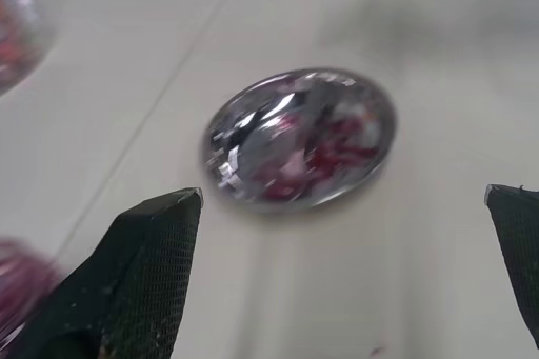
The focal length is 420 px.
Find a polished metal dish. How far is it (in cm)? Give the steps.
Position in the image: (305, 135)
Edge pixels: (210, 176), (390, 101)
Size in pixels = √((390 − 210)² + (176 − 101)²) = 195 px
True size ≈ 13.2 cm
Depth = focal length × true size / size in pixels = 420 × 13.2 / 195 = 28.4 cm
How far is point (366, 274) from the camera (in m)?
0.233
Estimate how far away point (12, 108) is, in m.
0.442
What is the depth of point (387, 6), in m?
0.415
